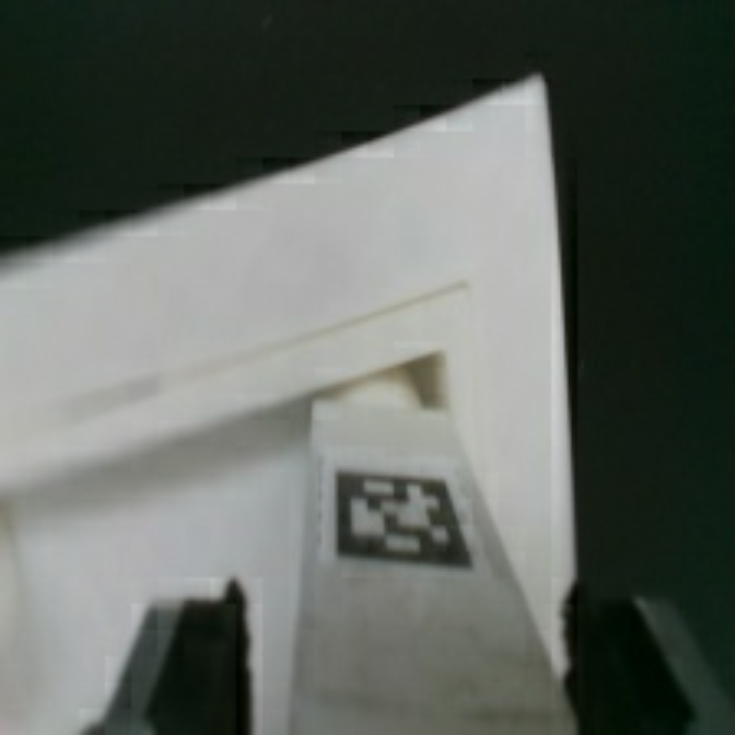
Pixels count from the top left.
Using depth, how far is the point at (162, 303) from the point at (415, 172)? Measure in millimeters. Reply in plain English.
The Euclidean distance from the point at (162, 303) to the point at (415, 172) measures 57 millimeters.

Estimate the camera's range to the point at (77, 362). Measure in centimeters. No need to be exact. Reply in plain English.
The point at (77, 362) lies at roughly 11 centimeters from the camera.

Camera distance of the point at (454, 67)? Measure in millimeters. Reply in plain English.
The point at (454, 67) lies at roughly 136 millimeters from the camera.

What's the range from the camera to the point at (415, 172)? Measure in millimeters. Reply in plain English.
In this image, the depth of the point at (415, 172) is roughly 111 millimeters.

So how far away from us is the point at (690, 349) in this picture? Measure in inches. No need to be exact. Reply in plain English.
The z-distance from the camera to the point at (690, 349) is 6 inches.

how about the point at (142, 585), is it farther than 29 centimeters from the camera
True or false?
false

